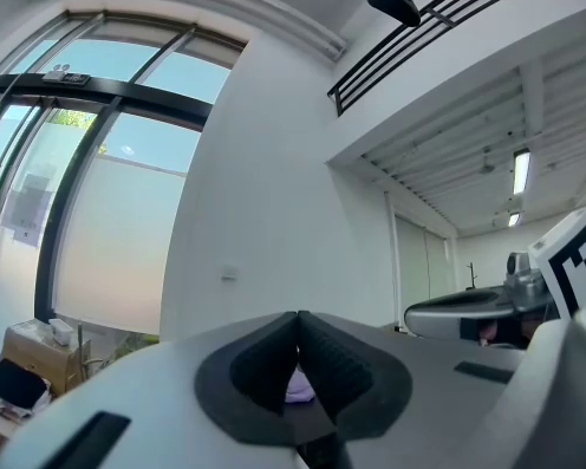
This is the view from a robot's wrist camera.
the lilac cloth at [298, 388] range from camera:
0.44 m
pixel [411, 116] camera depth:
1.03 m
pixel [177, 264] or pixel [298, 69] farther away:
Pixel [298, 69]
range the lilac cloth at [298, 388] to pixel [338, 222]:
1.39 m
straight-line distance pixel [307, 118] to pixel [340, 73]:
1.38 m
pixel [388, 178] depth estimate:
2.28 m
